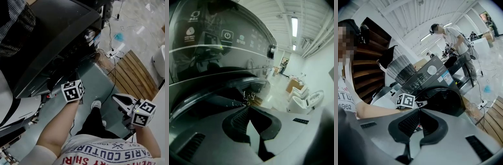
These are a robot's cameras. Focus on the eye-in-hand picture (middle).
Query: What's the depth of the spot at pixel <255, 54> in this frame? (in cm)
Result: approximately 11.4 centimetres
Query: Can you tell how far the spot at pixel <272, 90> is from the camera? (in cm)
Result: approximately 188.6 centimetres
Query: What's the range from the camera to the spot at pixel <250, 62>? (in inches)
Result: approximately 4.6 inches
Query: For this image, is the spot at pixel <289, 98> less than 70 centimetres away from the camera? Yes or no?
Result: no
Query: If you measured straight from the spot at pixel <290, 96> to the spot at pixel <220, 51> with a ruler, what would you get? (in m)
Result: approximately 2.105 metres
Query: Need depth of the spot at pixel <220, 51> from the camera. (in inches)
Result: approximately 2.2 inches
